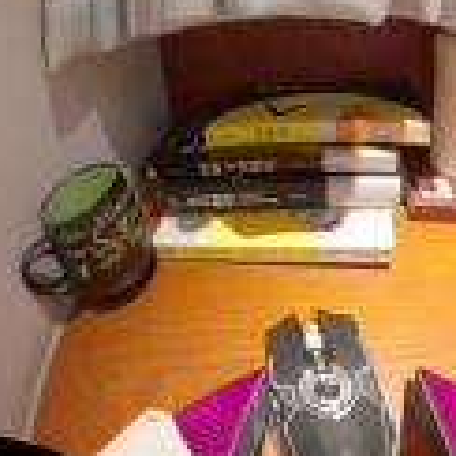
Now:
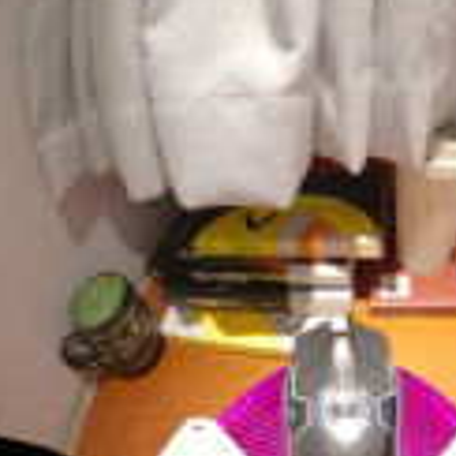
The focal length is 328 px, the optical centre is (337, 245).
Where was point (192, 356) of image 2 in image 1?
[194, 271]
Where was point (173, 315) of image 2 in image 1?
[170, 224]
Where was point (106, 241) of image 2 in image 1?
[93, 140]
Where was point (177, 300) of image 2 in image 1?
[177, 203]
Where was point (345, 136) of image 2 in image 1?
out of view
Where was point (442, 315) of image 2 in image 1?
out of view
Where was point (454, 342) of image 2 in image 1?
out of view
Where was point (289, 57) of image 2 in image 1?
out of view
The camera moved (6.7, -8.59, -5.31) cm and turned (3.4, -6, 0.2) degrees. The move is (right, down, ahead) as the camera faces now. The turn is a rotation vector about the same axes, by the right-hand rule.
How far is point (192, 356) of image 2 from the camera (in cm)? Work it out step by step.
In image 1: (194, 271)
Lens distortion: too large to triangulate
Depth by eye: about 33.1 cm
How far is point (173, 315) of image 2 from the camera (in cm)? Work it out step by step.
In image 1: (170, 224)
Lens distortion: too large to triangulate
Depth by eye: about 34.8 cm
